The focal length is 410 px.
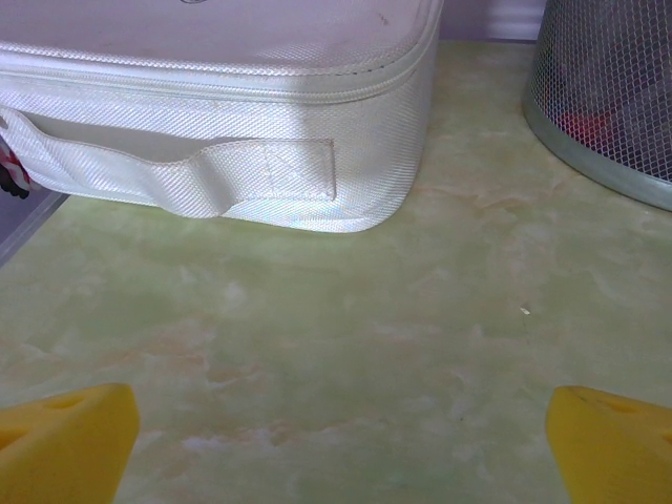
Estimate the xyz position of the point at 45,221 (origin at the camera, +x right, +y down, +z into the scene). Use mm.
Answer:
(-176, -19, 248)

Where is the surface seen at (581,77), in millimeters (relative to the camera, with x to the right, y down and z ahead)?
(139, -99, 231)

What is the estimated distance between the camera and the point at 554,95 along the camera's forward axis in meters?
0.255

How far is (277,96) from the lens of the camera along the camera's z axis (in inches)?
6.38

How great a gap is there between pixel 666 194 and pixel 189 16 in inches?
10.53

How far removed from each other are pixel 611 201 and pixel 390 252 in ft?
0.440

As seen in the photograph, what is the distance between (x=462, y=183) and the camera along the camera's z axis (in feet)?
0.819

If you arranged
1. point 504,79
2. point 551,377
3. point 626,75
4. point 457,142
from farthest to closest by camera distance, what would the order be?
point 504,79, point 457,142, point 626,75, point 551,377

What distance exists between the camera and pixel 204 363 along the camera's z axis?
180mm

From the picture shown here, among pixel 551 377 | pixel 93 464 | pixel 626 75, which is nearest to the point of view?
pixel 93 464

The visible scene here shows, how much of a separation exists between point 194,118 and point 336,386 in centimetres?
12.9

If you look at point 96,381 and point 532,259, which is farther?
point 532,259

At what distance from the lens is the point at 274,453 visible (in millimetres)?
154

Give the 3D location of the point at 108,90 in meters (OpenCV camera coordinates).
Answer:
(-0.099, -0.070, 0.177)

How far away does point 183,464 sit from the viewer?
0.153m

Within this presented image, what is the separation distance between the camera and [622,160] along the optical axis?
8.93 inches

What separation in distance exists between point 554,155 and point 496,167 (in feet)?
0.136

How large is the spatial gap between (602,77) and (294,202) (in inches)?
6.95

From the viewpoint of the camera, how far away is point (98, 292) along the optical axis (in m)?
0.207

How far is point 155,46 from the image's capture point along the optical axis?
0.583 ft

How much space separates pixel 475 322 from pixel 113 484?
0.150 metres

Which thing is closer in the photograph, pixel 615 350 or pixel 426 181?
pixel 615 350

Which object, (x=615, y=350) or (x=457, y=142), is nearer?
(x=615, y=350)
